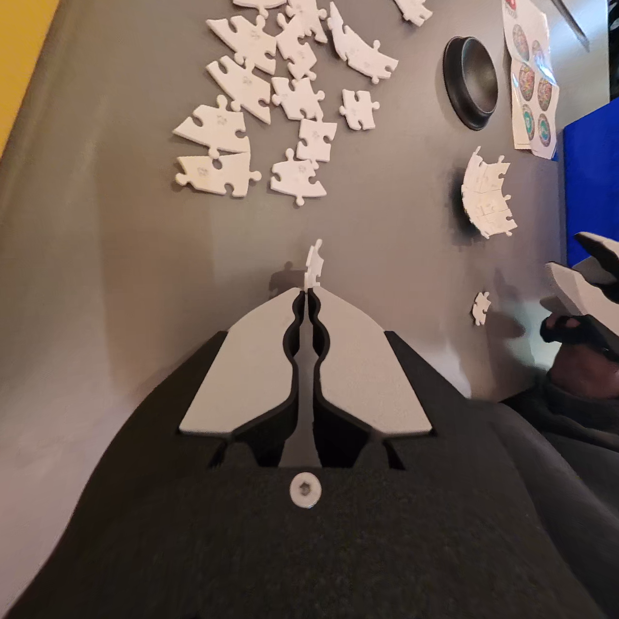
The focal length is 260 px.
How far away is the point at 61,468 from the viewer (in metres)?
0.11

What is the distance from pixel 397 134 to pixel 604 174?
0.39 meters

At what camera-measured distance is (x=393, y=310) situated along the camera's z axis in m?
0.22

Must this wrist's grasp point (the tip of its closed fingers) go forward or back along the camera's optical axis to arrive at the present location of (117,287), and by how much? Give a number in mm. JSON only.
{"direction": "back", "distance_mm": 20}

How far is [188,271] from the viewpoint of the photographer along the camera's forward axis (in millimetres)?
139

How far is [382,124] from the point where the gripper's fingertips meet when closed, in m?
0.17

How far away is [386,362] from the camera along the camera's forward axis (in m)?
0.08

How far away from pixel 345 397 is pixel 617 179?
1.840ft

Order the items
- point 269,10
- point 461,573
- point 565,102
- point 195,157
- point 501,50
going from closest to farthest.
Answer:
point 461,573 < point 195,157 < point 269,10 < point 501,50 < point 565,102

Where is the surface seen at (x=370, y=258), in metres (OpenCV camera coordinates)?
(0.049, -0.041, 0.206)

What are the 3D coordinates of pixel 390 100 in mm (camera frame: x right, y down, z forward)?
(69, -176, 219)

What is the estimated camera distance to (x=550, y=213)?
39.2 cm

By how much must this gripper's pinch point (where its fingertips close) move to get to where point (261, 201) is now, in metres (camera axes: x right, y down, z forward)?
(-0.028, -0.057, 0.017)

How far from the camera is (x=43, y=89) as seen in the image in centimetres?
11.1

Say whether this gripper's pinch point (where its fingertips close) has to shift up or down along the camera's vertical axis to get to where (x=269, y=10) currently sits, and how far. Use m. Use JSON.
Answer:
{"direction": "up", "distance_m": 0.179}

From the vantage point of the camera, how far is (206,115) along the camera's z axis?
0.14 meters

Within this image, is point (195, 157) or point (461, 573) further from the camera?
point (195, 157)

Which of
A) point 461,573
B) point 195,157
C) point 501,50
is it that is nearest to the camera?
point 461,573

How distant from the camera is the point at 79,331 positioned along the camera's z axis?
11.6 centimetres

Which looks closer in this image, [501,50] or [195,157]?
[195,157]

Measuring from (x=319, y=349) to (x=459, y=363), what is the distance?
224 mm

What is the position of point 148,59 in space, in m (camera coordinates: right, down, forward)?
(-0.081, -0.126, 0.131)

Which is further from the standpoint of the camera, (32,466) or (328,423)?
(32,466)

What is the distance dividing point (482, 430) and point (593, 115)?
595 millimetres

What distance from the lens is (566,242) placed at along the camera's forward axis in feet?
1.39

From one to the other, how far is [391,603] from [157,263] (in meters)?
0.15

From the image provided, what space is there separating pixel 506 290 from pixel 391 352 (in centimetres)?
32.1
